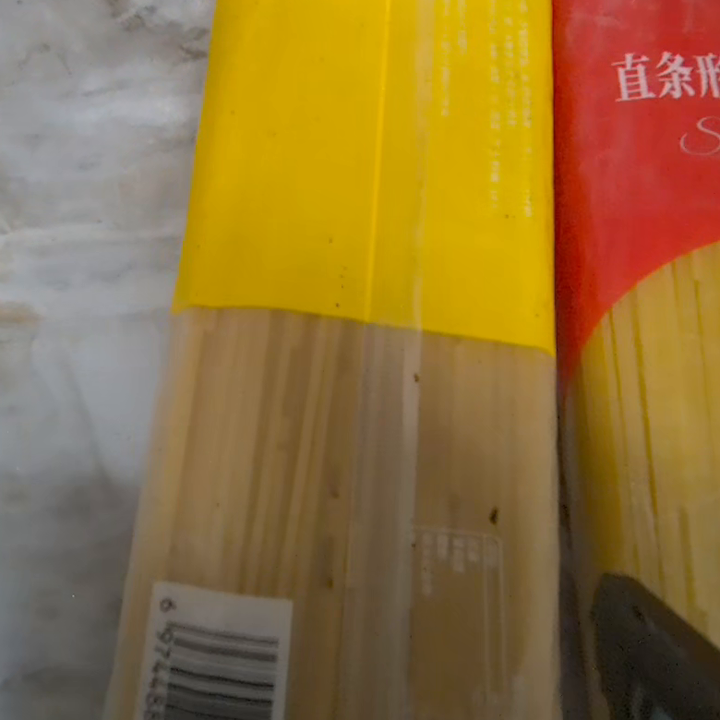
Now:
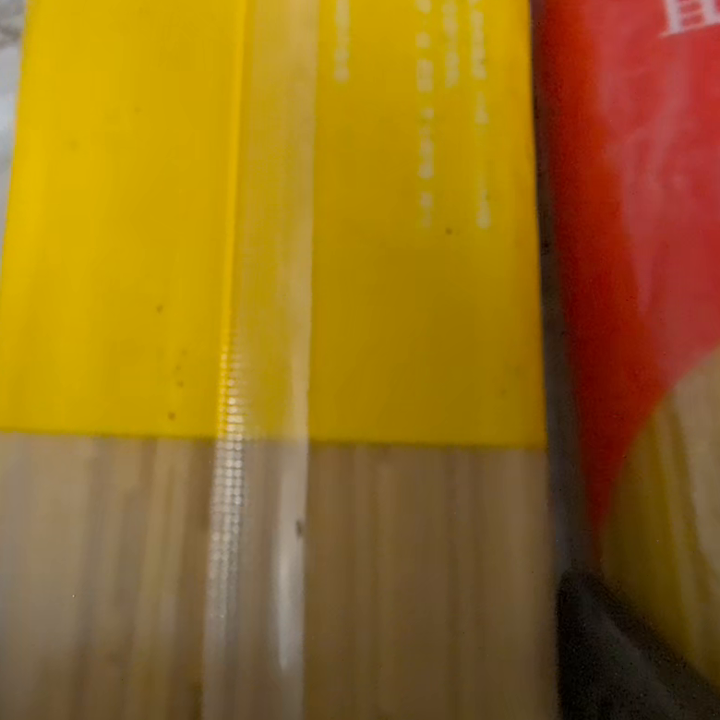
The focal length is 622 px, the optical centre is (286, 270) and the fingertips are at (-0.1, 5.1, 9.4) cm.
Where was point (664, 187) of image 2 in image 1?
[615, 186]
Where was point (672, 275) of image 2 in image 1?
[617, 239]
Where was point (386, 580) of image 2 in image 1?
[458, 416]
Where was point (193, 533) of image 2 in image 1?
[342, 375]
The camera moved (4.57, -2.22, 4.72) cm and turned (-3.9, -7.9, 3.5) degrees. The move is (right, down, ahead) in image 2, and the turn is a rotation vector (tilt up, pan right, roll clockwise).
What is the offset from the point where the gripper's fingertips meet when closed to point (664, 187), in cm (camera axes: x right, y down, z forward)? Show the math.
Match in image 1: (615, 186)
Lens distortion: small
Without the rotation = (615, 186) rotated by (3.9, 7.9, -3.5) degrees = (732, 108)
Parallax in y = 108 − 187 = -79 px
Pixels from centre = 108 − 270 = -162 px
Depth = (focal length × move down − pixels from centre × move ahead) / parallax = (622 × (-2.22) − (-162) × 4.72) / (-79) = (-1380.84 − (-764.64)) / (-79) = -616.2 / (-79) = 7.8 cm
Right of the camera = (x − centre x) × depth / focal length = (664 − 286) × 7.8 / 622 = 4.7 cm
Down from the camera = (y − centre y) × depth / focal length = (187 − 270) × 7.8 / 622 = -1.0 cm
Offset = (right, down, depth) − fingertips = (4.7, -1.0, 7.8) − (-0.1, 5.1, 9.4) = (4.8, -6.1, -1.6) cm
Between the fingers? no
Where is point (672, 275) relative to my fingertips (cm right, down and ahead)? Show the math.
Match in image 1: (617, 239)
Lens distortion: small
Without the rotation = (617, 239) rotated by (3.9, 7.9, -3.5) degrees = (735, 167)
Parallax in y = 167 − 275 = -108 px
Pixels from centre = 167 − 270 = -103 px
Depth = (focal length × move down − pixels from centre × move ahead) / parallax = (622 × (-2.22) − (-103) × 4.72) / (-108) = (-1380.84 − (-486.16)) / (-108) = -894.68 / (-108) = 8.3 cm
Right of the camera = (x − centre x) × depth / focal length = (672 − 286) × 8.3 / 622 = 5.2 cm
Down from the camera = (y − centre y) × depth / focal length = (275 − 270) × 8.3 / 622 = 0.1 cm
Offset = (right, down, depth) − fingertips = (5.2, 0.1, 8.3) − (-0.1, 5.1, 9.4) = (5.3, -5.0, -1.1) cm
Between the fingers? no
